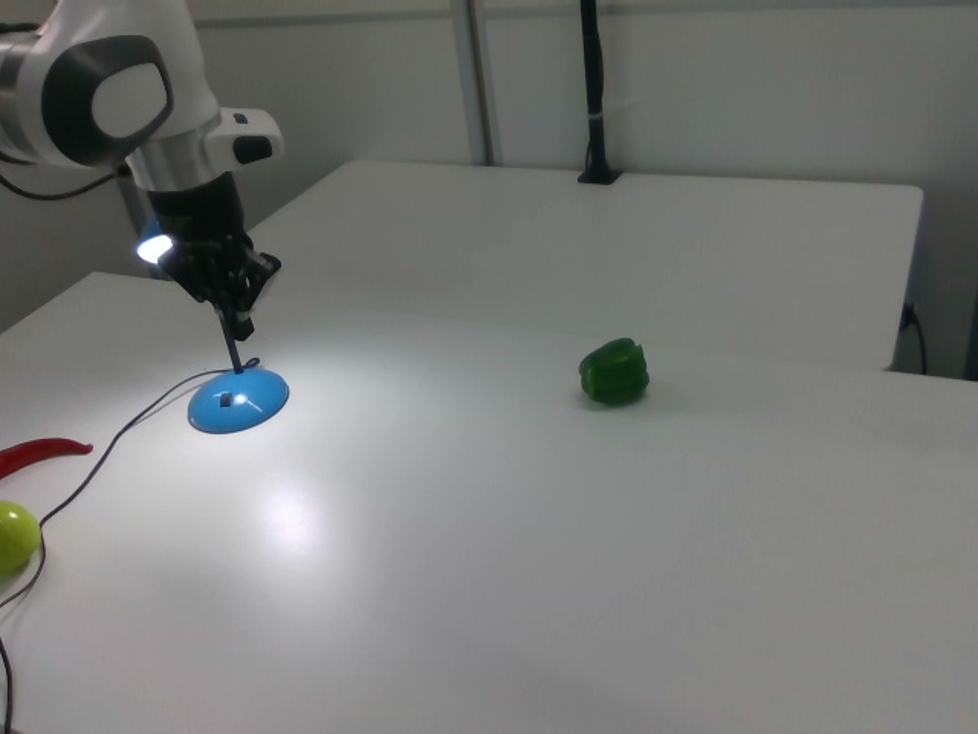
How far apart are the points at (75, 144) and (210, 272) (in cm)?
22.2
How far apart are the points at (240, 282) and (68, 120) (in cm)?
25.9
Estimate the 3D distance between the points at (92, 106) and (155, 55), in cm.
7.4
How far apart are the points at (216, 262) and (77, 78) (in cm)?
22.9
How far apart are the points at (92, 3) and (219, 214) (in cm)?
19.9
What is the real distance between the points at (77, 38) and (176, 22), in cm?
8.8
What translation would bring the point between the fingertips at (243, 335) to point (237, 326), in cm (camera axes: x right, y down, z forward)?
0.0, -0.8, -2.1
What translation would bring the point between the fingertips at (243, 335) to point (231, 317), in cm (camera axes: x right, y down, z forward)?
-0.5, -1.7, -2.8
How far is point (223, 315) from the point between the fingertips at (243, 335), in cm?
3.3
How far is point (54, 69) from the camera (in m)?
0.645
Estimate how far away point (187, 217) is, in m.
0.807
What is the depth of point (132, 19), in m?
0.693
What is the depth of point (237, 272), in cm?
86.4
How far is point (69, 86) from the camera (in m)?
0.648
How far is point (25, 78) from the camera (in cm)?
64.8
